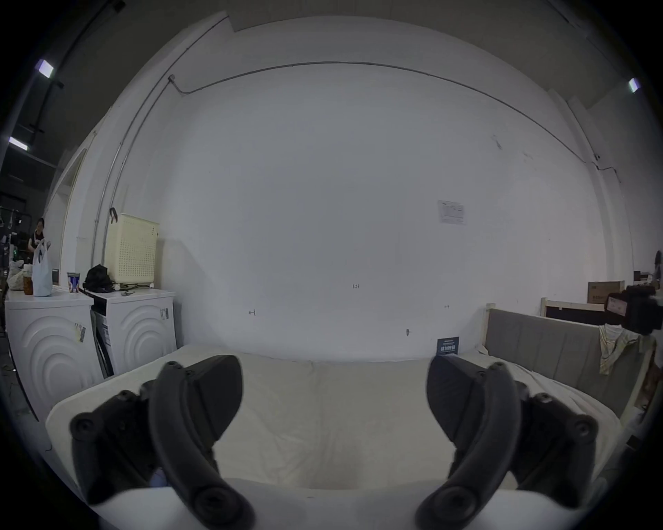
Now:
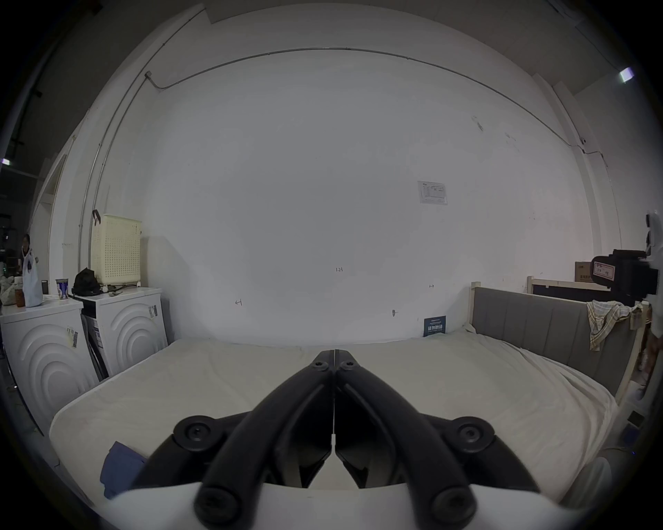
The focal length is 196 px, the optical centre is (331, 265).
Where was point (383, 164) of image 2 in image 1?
[403, 181]
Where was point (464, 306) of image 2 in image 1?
[477, 327]
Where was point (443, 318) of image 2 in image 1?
[457, 339]
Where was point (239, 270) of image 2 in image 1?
[254, 280]
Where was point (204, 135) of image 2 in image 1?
[226, 143]
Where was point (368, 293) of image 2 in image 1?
[384, 311]
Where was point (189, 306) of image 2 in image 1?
[201, 312]
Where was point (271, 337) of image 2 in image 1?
[282, 349]
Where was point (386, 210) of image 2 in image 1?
[405, 228]
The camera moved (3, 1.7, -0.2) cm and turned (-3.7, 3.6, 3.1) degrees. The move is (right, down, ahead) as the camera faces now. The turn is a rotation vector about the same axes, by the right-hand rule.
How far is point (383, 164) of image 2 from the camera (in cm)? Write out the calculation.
Match in image 1: (403, 181)
Lens distortion: too large to triangulate
Depth by eye ≈ 118.1 cm
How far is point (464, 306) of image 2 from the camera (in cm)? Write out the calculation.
Match in image 1: (477, 327)
Lens distortion: too large to triangulate
Depth by eye ≈ 119.8 cm
